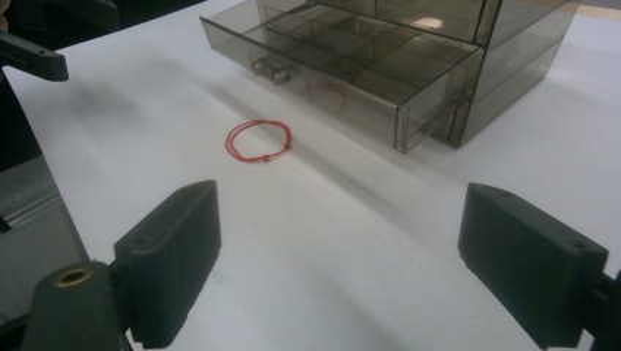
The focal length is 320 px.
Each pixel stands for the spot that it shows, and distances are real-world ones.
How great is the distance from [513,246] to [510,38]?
0.163m

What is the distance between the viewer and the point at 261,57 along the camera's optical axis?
9.27 inches

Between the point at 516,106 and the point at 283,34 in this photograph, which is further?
the point at 283,34

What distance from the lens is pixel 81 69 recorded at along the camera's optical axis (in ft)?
1.278

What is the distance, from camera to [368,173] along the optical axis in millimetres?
221

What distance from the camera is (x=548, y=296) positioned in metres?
0.067

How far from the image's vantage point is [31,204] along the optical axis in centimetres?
121.2

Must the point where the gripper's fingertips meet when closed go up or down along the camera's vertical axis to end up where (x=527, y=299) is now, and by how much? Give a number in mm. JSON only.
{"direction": "down", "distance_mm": 22}

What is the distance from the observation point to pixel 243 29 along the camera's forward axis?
1.025 ft

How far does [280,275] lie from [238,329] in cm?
3.4

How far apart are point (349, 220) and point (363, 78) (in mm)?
125

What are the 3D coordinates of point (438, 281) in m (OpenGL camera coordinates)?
(0.067, -0.055, -0.164)

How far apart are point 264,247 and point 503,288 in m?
0.133

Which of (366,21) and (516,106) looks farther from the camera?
(516,106)

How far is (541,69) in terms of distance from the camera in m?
0.258

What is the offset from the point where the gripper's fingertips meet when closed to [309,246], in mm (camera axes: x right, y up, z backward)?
(-9, -35, -73)

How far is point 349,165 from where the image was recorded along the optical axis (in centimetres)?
22.8

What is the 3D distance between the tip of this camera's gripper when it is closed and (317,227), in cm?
8.6

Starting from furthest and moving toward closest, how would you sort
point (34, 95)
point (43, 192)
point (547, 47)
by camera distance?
point (43, 192), point (34, 95), point (547, 47)

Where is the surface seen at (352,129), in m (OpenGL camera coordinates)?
(0.034, 0.037, -0.256)

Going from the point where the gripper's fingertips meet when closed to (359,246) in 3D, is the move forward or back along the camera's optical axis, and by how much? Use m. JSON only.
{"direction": "forward", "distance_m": 0.070}

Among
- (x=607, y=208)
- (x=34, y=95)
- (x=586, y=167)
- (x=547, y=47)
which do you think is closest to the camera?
(x=607, y=208)

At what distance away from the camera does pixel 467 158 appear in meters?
0.220

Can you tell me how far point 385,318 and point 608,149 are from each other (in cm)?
19.5

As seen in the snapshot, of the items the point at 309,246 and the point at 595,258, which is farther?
the point at 309,246

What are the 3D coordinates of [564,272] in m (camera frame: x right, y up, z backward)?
(0.051, -0.019, -0.063)

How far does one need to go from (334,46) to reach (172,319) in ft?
0.806
